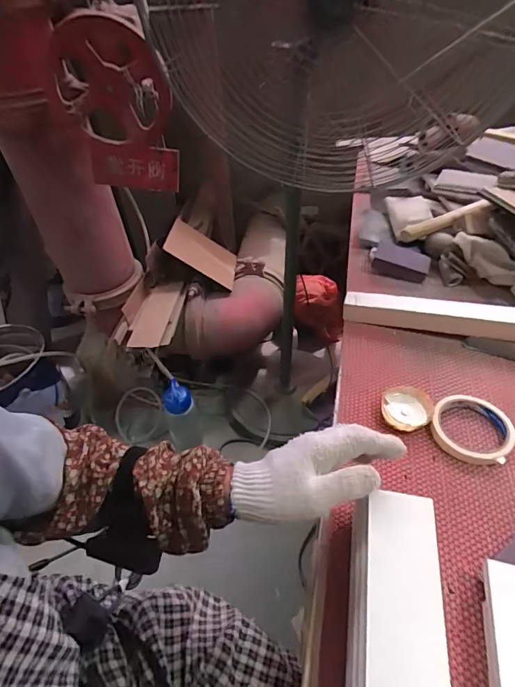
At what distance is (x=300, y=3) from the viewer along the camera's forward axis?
606mm

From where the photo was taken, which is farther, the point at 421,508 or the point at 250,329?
the point at 250,329

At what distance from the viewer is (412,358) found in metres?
0.606

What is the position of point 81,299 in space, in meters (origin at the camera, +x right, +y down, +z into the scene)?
(-0.505, -0.127, 1.173)

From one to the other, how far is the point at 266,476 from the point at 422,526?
0.494ft

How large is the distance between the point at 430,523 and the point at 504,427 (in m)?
0.206

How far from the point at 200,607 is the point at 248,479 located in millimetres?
228

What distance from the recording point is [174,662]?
1.332 feet

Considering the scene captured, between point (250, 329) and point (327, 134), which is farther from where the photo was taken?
point (327, 134)

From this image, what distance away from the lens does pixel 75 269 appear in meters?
1.217

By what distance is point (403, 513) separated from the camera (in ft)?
1.247

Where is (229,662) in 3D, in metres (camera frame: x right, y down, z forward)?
(-0.028, 0.317, 0.406)

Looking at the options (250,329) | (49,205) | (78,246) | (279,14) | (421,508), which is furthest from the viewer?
(250,329)

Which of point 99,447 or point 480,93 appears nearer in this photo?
point 99,447

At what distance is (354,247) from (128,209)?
690 mm

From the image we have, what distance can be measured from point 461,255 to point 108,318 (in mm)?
924

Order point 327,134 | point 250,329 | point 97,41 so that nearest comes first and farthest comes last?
1. point 97,41
2. point 250,329
3. point 327,134

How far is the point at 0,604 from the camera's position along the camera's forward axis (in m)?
0.231

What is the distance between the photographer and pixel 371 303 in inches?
25.37

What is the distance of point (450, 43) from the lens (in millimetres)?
1226

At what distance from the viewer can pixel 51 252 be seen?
1.178 meters

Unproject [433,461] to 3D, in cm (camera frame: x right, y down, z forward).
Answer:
(21.1, 14.1, 48.9)

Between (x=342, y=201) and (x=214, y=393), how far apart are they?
952mm
